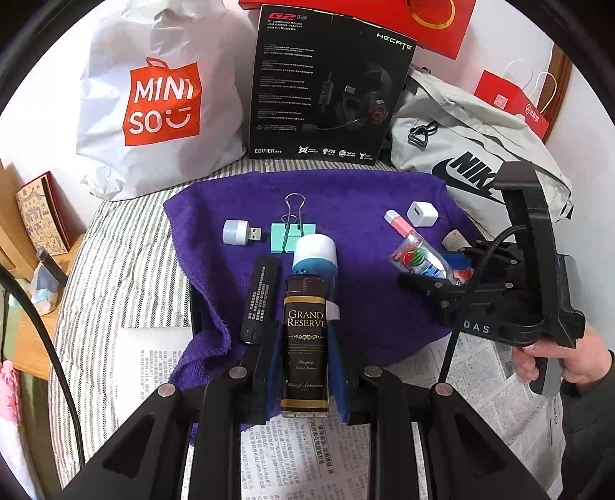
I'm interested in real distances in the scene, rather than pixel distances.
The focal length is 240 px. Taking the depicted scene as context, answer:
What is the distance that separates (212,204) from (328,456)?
0.241m

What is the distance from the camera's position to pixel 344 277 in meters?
0.210

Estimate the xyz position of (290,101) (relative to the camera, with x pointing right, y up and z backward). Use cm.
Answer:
(-1.7, 21.5, -25.1)

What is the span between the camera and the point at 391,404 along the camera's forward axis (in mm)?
61

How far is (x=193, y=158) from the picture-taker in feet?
0.759

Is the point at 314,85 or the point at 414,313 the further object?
the point at 314,85

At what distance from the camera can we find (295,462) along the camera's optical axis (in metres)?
0.120

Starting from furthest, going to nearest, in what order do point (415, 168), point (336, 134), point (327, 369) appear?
point (415, 168), point (336, 134), point (327, 369)

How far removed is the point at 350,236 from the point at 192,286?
6.34 inches

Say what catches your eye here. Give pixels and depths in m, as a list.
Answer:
- dark lighter (306, 339): 0.114 m

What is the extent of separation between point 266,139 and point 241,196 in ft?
0.409

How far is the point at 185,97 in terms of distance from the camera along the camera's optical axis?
0.155 meters

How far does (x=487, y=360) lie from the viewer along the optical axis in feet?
0.586

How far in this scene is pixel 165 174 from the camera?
230mm

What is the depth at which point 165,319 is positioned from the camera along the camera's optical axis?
0.168 metres

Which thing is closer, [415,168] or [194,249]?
[194,249]

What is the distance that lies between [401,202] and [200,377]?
30.0 cm

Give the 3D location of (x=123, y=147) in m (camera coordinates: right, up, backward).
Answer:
(-0.193, 0.128, -0.174)
